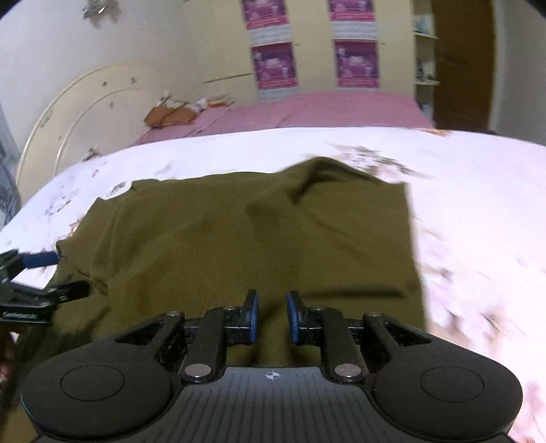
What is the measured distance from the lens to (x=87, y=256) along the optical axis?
28.2 cm

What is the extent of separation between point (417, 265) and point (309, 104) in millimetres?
1554

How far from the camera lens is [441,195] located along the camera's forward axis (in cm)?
29.1

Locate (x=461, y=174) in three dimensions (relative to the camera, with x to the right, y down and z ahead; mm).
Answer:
(298, -96, 319)

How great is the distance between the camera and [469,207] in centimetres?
26.4

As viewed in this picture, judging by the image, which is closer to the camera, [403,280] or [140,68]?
[403,280]

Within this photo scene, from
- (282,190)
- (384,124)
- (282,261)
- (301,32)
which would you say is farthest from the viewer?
(301,32)

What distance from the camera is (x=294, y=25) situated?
5.111 ft

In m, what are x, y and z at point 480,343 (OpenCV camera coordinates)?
(0.170, 0.091, 0.144)

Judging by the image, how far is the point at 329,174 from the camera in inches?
13.08

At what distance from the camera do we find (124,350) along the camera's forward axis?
0.061 meters

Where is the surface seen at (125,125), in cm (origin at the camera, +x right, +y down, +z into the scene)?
(-95.8, -70.0, 131.6)

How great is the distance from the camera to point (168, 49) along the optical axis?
59.86 inches

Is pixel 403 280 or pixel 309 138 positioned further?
pixel 309 138

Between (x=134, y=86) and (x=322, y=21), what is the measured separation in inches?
60.01

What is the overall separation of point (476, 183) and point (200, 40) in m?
2.413

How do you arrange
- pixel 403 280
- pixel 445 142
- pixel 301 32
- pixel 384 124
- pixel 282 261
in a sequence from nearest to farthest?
1. pixel 403 280
2. pixel 282 261
3. pixel 445 142
4. pixel 384 124
5. pixel 301 32

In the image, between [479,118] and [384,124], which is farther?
[479,118]

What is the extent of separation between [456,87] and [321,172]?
101.48 inches

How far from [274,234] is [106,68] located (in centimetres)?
164.1

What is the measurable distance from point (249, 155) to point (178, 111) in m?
1.509

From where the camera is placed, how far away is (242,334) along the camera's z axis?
0.300 ft

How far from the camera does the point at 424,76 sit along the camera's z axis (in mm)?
1762
